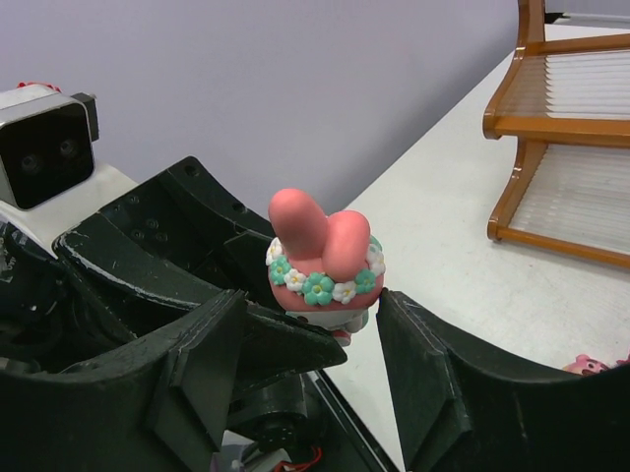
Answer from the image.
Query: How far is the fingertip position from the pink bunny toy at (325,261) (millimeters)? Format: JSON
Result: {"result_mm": 24}
